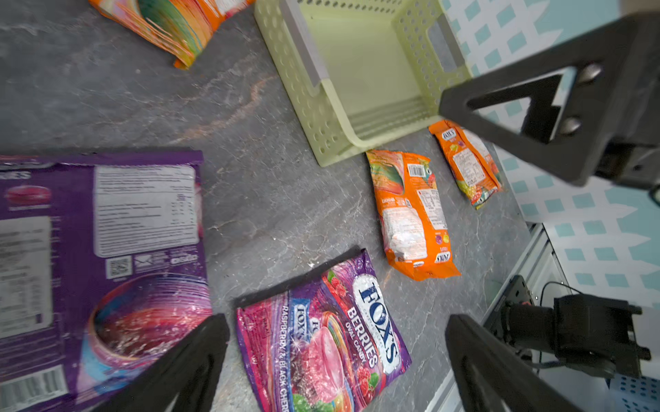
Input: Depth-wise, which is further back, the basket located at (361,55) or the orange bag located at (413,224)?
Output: the basket
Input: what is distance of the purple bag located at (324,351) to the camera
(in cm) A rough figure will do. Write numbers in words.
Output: twenty-one centimetres
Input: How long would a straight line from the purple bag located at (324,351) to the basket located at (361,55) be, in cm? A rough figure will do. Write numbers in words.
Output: thirty-eight centimetres
